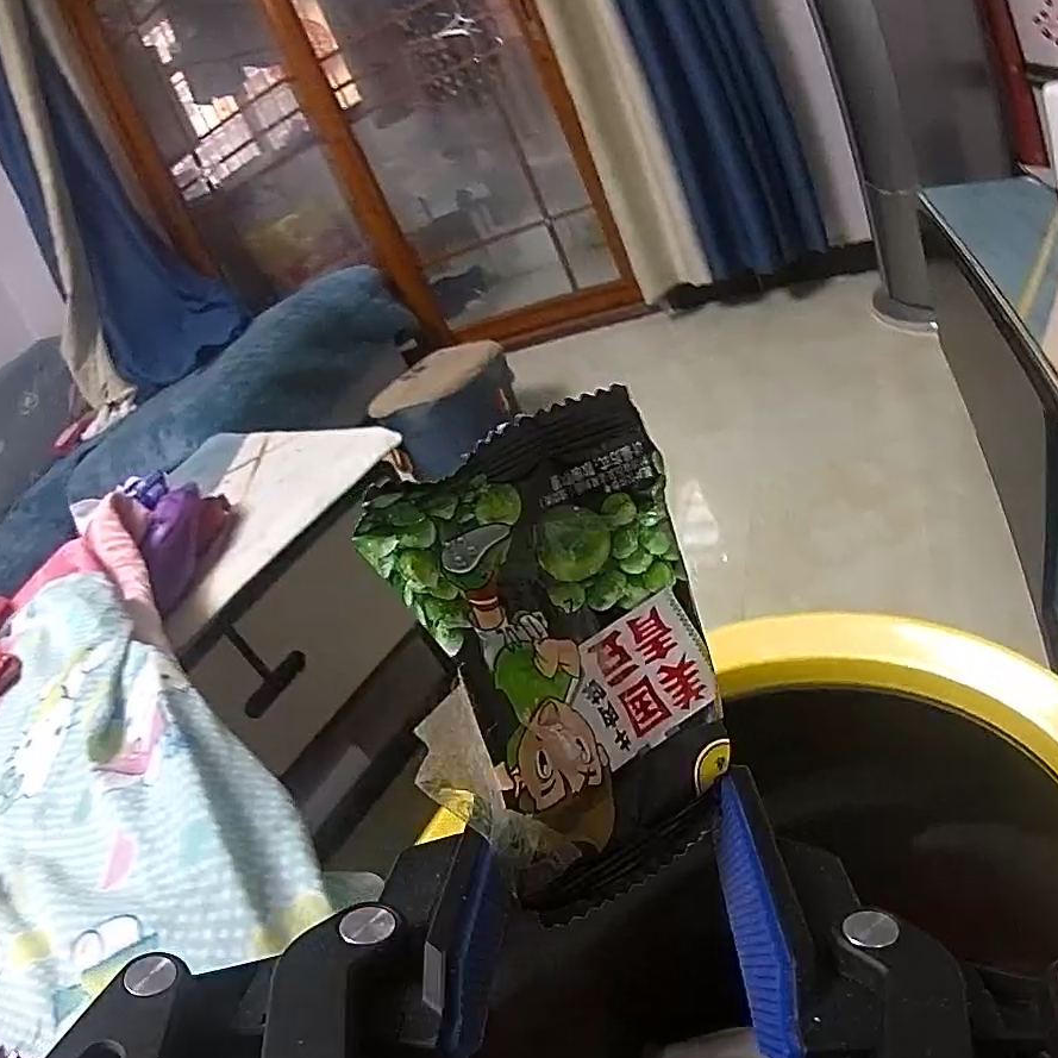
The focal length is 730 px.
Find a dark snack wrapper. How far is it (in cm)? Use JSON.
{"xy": [539, 565], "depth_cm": 10.4}
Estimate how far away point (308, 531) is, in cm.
80.1
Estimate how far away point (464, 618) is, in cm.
9.8
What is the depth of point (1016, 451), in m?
0.678
